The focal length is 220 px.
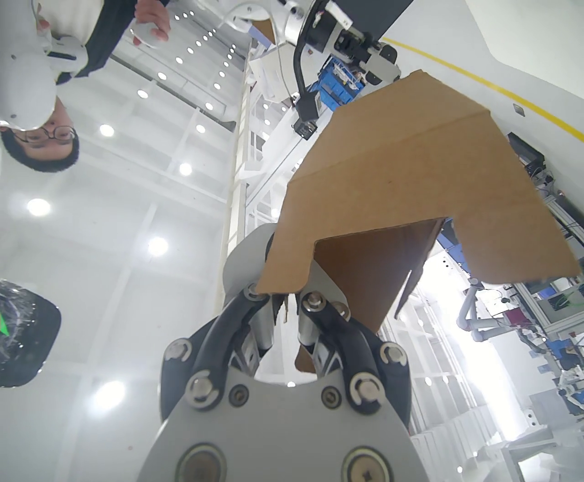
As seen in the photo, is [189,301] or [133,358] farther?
[189,301]

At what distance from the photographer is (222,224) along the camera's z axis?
271.59 inches

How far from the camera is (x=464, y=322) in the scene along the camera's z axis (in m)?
2.651

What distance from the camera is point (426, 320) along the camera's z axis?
671.0 cm

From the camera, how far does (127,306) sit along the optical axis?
175.13 inches

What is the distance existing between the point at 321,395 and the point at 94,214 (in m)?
6.249

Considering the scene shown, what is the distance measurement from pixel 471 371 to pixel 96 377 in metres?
9.005

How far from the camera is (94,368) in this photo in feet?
12.120

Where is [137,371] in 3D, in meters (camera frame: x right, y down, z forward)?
(-2.892, 2.509, 4.102)

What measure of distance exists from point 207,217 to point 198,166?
5.998 feet

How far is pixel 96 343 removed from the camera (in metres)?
3.845

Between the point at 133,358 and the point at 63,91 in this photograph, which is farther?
the point at 63,91

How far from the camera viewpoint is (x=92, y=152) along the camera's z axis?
16.318 feet

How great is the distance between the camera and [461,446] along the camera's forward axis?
5.098 m

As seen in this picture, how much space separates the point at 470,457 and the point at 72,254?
35.187ft

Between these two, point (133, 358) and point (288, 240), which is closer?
point (288, 240)

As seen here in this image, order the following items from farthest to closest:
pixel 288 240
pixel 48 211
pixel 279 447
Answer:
pixel 48 211
pixel 288 240
pixel 279 447

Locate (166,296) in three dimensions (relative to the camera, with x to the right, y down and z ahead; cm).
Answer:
(-274.8, 123.3, 500.6)

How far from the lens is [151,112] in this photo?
6349 millimetres

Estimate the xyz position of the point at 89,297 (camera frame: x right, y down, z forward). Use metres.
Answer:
(-3.815, 1.050, 4.052)

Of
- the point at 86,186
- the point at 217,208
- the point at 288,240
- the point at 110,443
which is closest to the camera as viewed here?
the point at 288,240

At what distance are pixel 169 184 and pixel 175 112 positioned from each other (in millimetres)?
2816

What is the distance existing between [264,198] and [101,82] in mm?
5802
